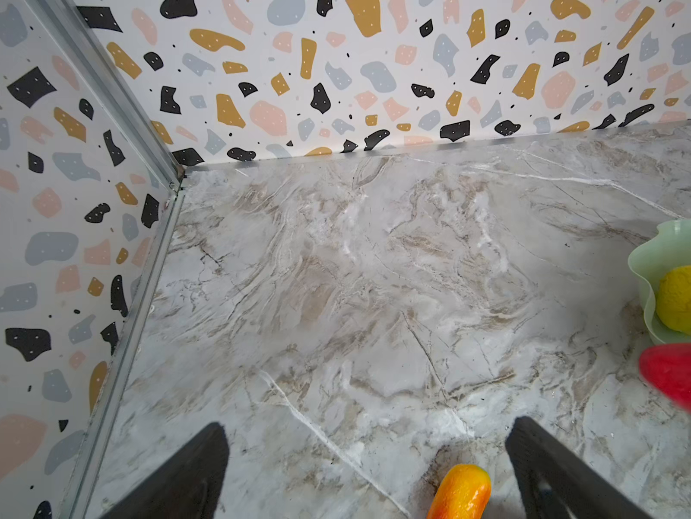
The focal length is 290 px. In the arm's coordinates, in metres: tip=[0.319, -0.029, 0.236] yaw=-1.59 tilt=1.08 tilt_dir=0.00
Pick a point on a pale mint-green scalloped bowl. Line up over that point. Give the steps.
Pale mint-green scalloped bowl: at (645, 265)
Spot straight below the gripper: (373, 472)
Gap right in the picture ≈ 0.315 m
Gap up in the picture ≈ 0.181 m
Picture right, in the arm's axes = (cos(yaw), sin(yaw)) = (cos(-1.59), sin(-1.59)) = (-0.019, -1.000)
Picture up, in the arm's axes = (-sin(yaw), cos(yaw)) = (1.000, -0.019)
Move = gap right × picture right + gap up × picture up = 0.315 × (-0.019, -1.000) + 0.181 × (1.000, -0.019) = (0.175, -0.318) m
Goal = tip + move = (0.319, -0.029) + (0.175, -0.318) = (0.494, -0.347) m
Distance to move = √(0.175² + (-0.318)²) = 0.363 m
Lined up already (within 0.02 m)? 0.363 ≥ 0.02, so no
